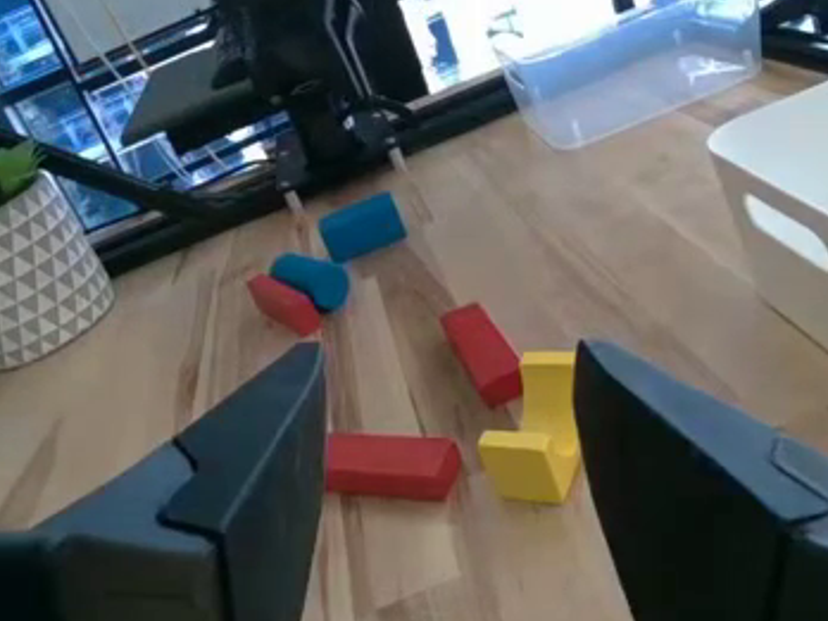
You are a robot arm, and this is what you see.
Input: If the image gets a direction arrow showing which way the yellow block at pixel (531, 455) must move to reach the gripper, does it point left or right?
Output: Left.
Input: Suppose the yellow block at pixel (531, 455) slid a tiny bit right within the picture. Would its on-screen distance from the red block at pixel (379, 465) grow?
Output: Yes.
